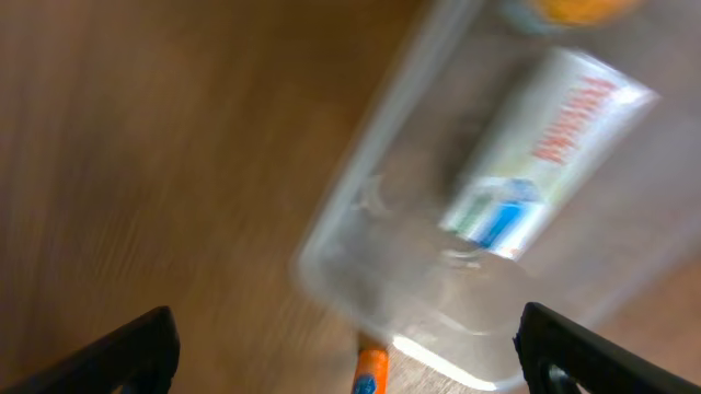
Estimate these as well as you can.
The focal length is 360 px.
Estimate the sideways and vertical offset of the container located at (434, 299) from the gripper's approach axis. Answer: Right: 6.7 centimeters, down: 12.9 centimeters.
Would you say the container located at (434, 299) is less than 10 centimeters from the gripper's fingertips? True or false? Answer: False.
